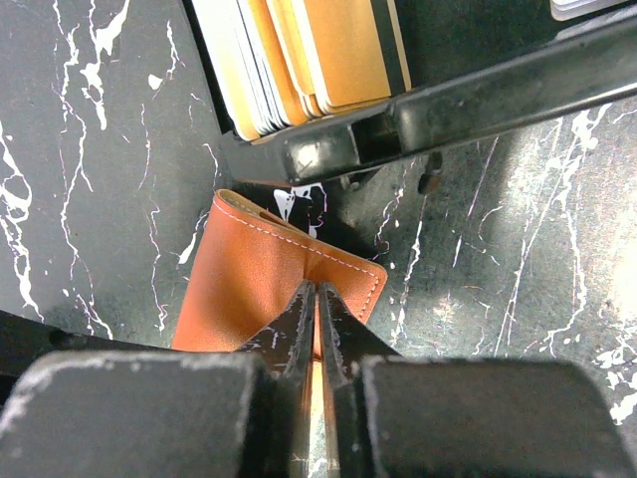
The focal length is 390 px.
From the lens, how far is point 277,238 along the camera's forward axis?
0.146 m

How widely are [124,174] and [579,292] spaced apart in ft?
0.624

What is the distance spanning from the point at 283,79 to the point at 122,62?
111mm

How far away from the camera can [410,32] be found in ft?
0.402

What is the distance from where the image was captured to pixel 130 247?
7.45 inches

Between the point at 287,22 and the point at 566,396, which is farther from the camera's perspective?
the point at 287,22

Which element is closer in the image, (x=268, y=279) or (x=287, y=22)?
(x=287, y=22)

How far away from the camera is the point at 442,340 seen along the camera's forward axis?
0.157 meters

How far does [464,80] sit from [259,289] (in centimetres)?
11.7

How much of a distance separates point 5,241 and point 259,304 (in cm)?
16.4

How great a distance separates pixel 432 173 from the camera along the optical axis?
136mm

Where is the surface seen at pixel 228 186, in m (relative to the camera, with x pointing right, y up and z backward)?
(-0.039, 0.023, -0.162)

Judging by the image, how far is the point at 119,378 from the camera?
1.32 inches

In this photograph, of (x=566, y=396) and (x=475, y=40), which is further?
(x=475, y=40)

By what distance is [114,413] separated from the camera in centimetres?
3.2

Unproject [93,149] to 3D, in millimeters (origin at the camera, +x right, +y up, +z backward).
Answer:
(-105, 43, -176)

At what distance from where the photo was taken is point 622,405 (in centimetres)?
3.2
